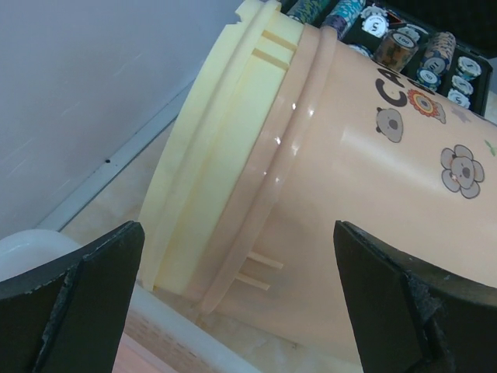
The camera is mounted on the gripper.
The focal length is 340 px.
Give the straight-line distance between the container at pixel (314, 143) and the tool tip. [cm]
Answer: Around 6 cm, I'd say.
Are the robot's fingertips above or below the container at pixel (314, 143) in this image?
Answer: In the image, the robot's fingertips are below the container at pixel (314, 143).
